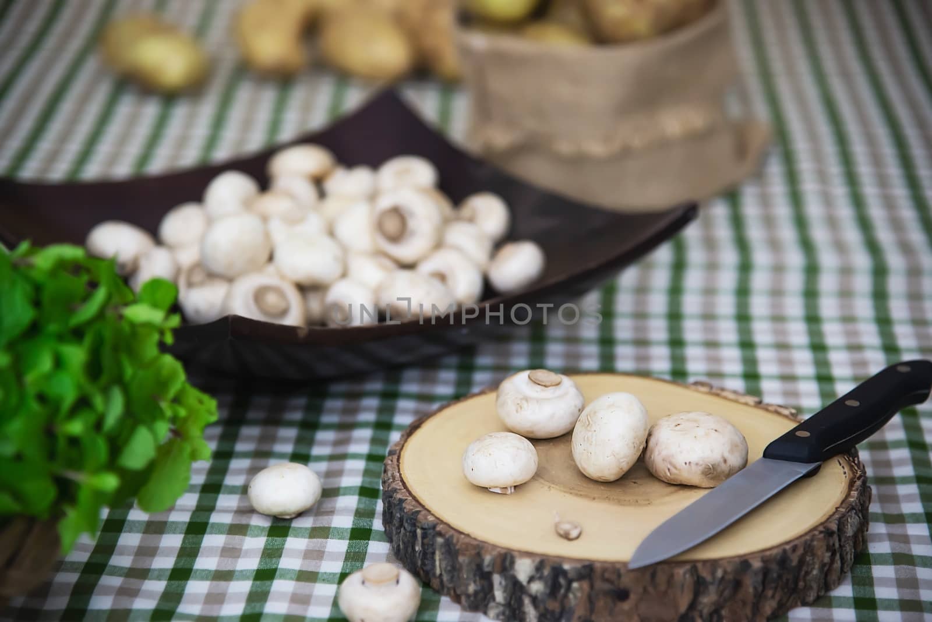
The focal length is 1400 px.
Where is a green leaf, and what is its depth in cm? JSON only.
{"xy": [167, 477], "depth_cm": 57.2}
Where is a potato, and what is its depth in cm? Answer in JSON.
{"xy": [366, 43], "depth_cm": 110.7}
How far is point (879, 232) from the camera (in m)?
0.907
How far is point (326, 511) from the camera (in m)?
0.655
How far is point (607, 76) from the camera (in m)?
0.868
